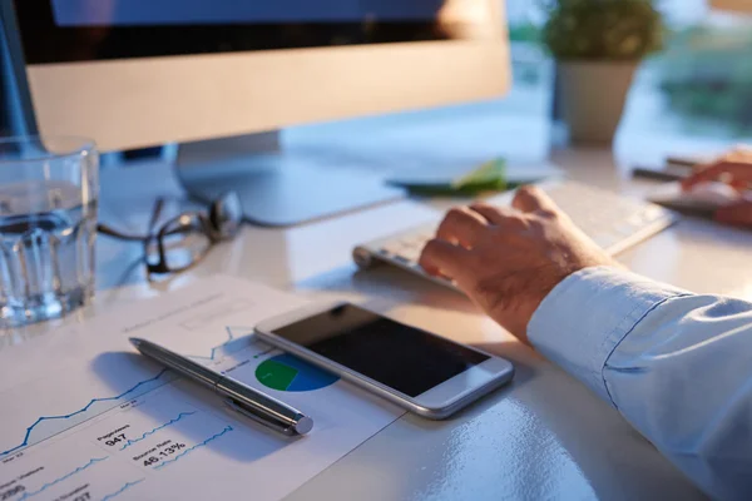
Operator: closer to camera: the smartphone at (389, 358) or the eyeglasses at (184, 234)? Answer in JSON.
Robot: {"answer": "smartphone"}
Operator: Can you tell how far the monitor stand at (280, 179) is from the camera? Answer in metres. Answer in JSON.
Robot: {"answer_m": 0.934}
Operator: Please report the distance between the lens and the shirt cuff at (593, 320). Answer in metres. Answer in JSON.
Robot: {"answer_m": 0.566}
